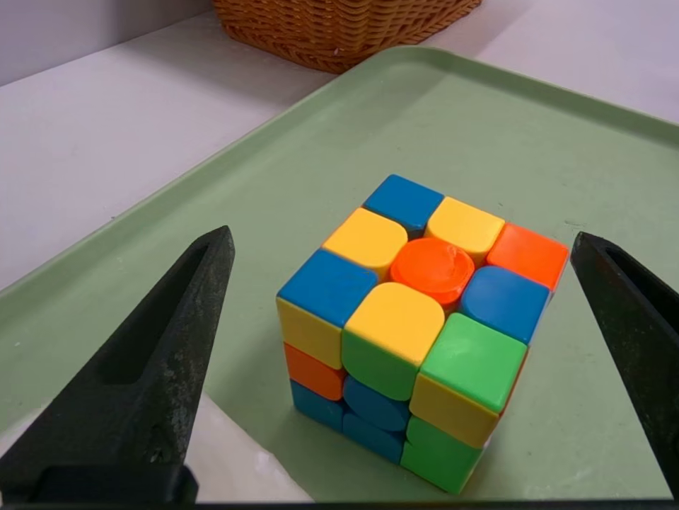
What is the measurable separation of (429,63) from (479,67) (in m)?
0.035

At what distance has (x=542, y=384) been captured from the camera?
0.149 metres

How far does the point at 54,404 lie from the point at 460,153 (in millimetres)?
217

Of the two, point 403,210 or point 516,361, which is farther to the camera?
point 403,210

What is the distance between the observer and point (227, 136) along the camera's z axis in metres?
0.253

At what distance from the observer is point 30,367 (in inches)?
5.95

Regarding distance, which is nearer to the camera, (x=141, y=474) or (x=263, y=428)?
(x=141, y=474)

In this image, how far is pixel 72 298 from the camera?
170 mm

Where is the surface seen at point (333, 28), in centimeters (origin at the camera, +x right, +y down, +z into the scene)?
(-0.3, -13.5, 27.2)

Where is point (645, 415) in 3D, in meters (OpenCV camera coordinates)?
(0.061, 0.032, 0.086)

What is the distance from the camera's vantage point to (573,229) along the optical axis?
0.202m

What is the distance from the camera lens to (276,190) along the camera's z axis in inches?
8.49

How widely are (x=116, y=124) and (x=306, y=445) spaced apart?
0.212 m

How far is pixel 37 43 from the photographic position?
11.38 inches

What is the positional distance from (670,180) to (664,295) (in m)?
0.185

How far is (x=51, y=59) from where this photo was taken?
11.78 inches

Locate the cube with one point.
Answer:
(414,329)

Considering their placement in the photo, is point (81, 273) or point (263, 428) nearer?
point (263, 428)
